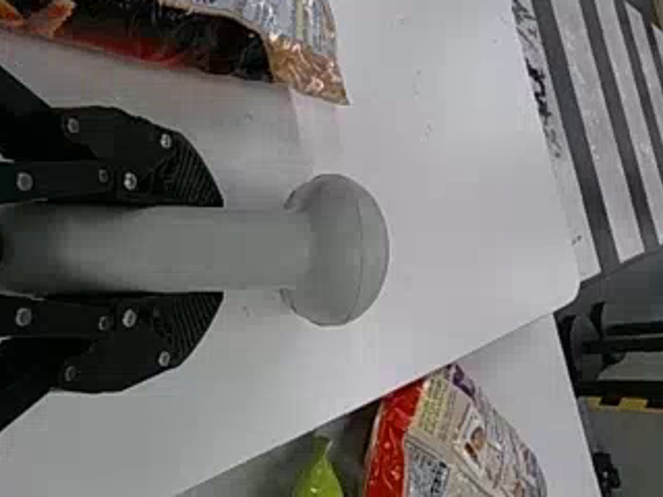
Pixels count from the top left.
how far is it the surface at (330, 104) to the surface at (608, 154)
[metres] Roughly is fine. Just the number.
3.2
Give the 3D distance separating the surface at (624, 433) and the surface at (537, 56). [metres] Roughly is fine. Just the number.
2.0
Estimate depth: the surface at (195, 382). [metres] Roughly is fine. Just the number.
0.2
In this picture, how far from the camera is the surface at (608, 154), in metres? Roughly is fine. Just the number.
2.9
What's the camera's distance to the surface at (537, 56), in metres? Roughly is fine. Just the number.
2.4
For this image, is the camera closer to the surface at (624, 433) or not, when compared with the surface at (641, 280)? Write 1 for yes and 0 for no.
1
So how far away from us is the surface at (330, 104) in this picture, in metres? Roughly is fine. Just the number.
0.3
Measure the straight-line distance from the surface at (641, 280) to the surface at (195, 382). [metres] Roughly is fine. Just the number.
3.4
